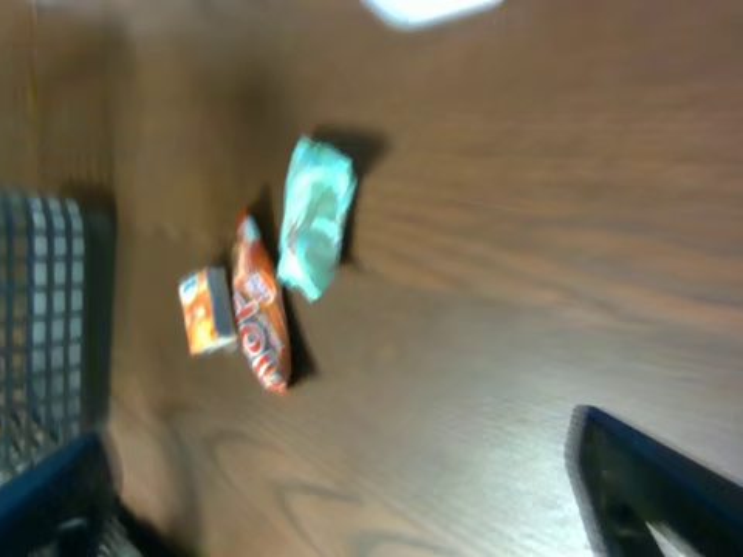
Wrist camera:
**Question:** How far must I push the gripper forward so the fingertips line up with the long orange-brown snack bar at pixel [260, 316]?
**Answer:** 312 mm

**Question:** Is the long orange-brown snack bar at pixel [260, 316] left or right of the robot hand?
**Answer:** Left

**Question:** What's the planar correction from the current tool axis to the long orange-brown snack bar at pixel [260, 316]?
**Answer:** 62 mm to the left, 142 mm down

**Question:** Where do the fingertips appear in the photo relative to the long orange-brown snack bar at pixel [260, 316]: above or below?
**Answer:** Below

